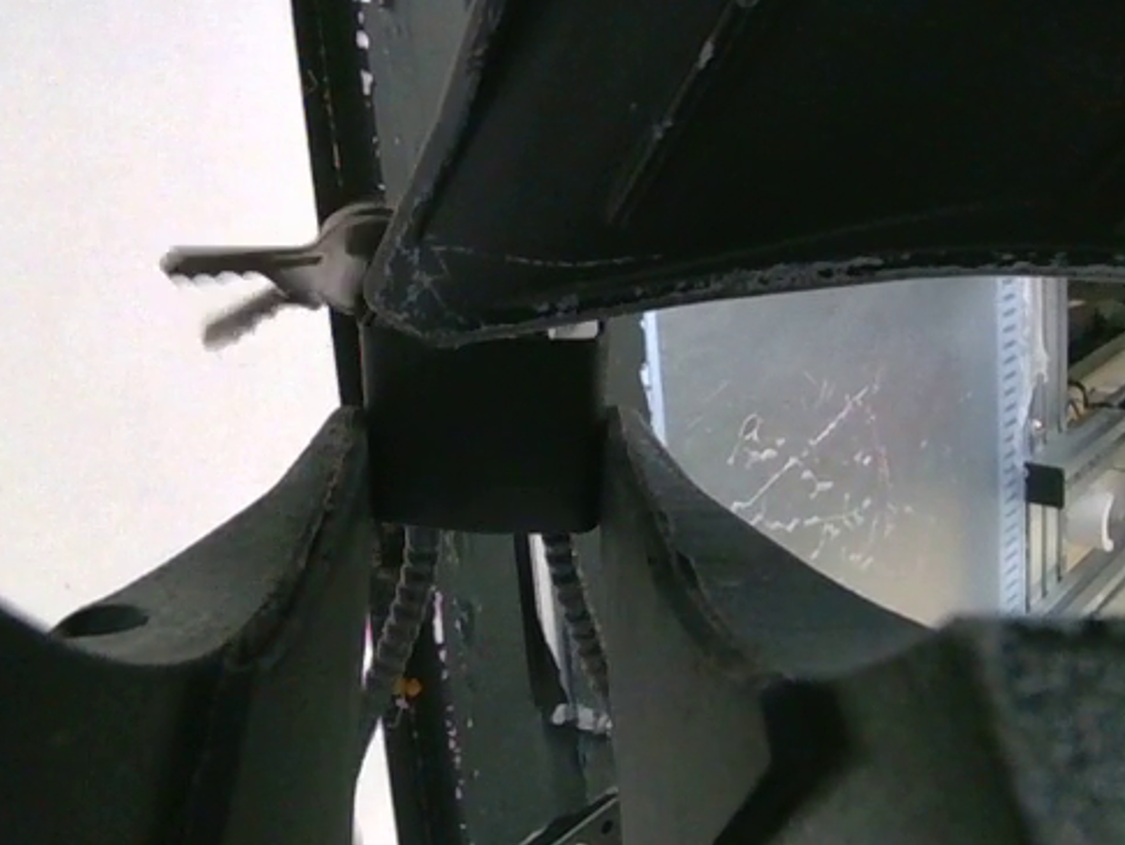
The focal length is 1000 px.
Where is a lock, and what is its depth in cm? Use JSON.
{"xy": [482, 422], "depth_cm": 13.2}
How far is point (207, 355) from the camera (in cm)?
29.5
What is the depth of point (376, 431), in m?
0.133
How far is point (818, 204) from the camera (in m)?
0.094
